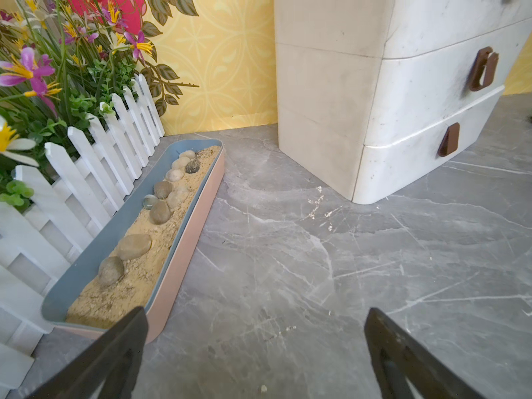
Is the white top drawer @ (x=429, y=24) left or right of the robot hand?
right
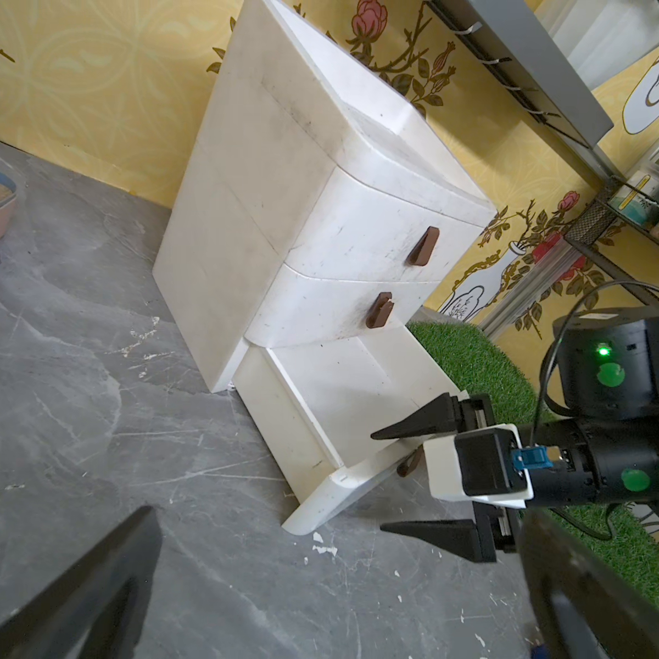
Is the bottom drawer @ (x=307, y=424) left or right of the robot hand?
left
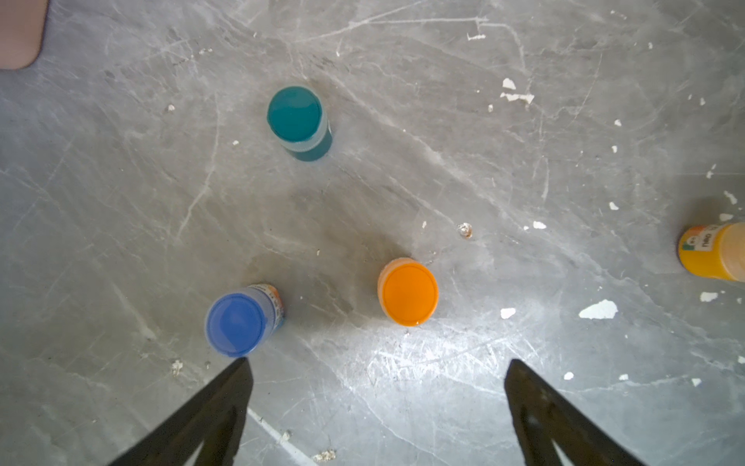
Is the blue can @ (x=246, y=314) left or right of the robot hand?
left
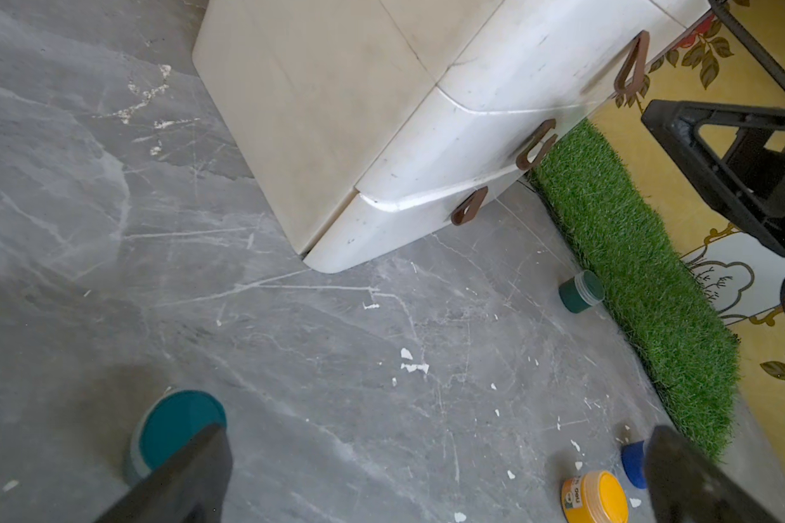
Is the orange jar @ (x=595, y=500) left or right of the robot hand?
right
